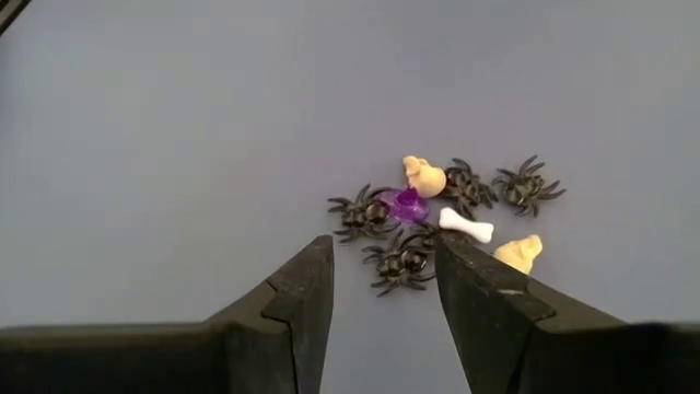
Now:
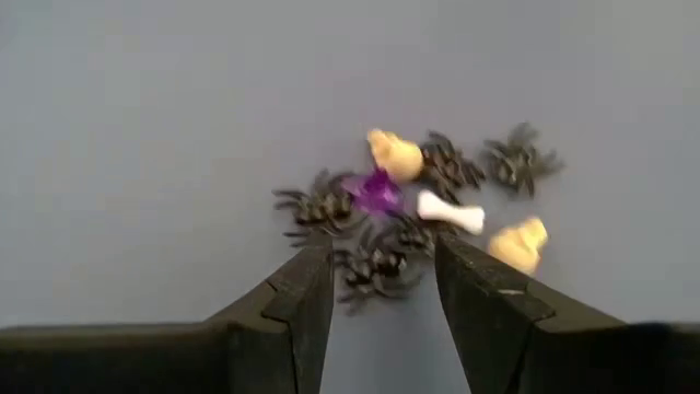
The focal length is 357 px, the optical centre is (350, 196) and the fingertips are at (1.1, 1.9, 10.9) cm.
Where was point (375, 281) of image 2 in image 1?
[402, 273]
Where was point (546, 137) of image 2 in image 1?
[552, 167]
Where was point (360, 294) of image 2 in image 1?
[389, 283]
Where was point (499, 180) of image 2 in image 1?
[509, 201]
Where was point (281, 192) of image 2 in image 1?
[334, 199]
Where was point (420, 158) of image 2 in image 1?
[444, 179]
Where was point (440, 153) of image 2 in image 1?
[460, 177]
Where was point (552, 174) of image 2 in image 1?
[555, 199]
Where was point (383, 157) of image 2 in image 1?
[414, 177]
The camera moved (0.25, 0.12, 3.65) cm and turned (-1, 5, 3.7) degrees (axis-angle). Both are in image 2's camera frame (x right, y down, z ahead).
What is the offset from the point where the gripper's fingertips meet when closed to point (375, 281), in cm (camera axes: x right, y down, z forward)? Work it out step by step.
Match in image 1: (402, 273)
Lens distortion: small
Without the rotation = (402, 273) rotated by (1, -5, -3.7) degrees = (375, 263)
Shift in y = 263 − 281 = -18 px
Pixels from centre = 263 − 196 = 67 px
Depth = (focal length × move down − pixels from centre × move ahead) / shift = (357 × 0.12 − 67 × 3.65) / (-18) = (42.84 − 244.55) / (-18) = -201.71 / (-18) = 11.2 cm
Right of the camera = (x − centre x) × depth / focal length = (375 − 350) × 11.2 / 357 = 0.8 cm
Down from the camera = (y − centre y) × depth / focal length = (281 − 196) × 11.2 / 357 = 2.7 cm
Offset = (right, down, depth) − fingertips = (0.8, 2.7, 11.2) − (1.1, 1.9, 10.9) = (-0.3, 0.8, 0.3) cm
Would closing now pinch that exact spot? yes
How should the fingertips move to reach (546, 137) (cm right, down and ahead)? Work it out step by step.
Match in image 1: (552, 167)
Lens distortion: small
Without the rotation = (552, 167) rotated by (1, -5, -3.7) degrees = (511, 151)
Shift in x = 511 − 546 = -35 px
Pixels from centre = 511 − 350 = 161 px
Depth = (focal length × move right − pixels from centre × move ahead) / shift = (357 × 0.25 − 161 × 3.65) / (-35) = (89.25 − 587.65) / (-35) = -498.4 / (-35) = 14.2 cm
Right of the camera = (x − centre x) × depth / focal length = (546 − 350) × 14.2 / 357 = 7.8 cm
Down from the camera = (y − centre y) × depth / focal length = (137 − 196) × 14.2 / 357 = -2.3 cm
Offset = (right, down, depth) − fingertips = (7.8, -2.3, 14.2) − (1.1, 1.9, 10.9) = (6.7, -4.2, 3.3) cm
Would closing now pinch that exact spot? no
